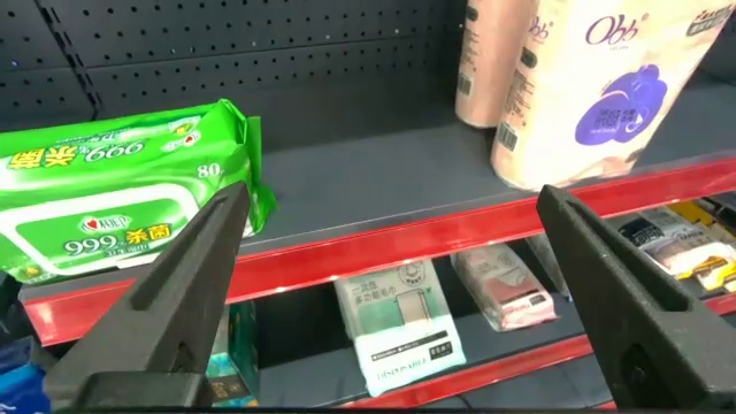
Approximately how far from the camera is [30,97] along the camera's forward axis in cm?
45.6

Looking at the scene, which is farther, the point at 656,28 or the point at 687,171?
the point at 687,171

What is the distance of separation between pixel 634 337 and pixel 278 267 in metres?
0.275

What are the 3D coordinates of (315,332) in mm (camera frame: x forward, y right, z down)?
(703, -98, 225)

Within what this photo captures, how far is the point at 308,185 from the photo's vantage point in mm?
376

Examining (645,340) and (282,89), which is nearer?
(645,340)

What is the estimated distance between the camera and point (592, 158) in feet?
1.124

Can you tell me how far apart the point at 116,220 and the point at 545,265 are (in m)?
0.784

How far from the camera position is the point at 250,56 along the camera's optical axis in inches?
19.48

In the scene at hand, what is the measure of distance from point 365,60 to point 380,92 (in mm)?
58

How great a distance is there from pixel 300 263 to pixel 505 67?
295 millimetres

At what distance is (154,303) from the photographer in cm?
8.2

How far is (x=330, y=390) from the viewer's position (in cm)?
61.9

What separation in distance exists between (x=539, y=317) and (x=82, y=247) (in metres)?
0.705

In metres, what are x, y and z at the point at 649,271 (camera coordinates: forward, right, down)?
(0.089, 0.067, 0.014)

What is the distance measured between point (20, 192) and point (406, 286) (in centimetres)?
53.1

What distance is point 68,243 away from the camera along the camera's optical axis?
0.257 metres

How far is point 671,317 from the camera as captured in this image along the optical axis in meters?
0.078

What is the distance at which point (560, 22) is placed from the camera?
26.5 cm

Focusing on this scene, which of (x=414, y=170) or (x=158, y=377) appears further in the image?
(x=414, y=170)

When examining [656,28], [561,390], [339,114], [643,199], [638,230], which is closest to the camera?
[656,28]

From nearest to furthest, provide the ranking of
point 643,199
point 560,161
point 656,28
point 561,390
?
point 656,28 < point 560,161 < point 643,199 < point 561,390

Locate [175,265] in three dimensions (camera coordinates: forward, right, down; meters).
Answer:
(0.093, -0.048, 0.013)
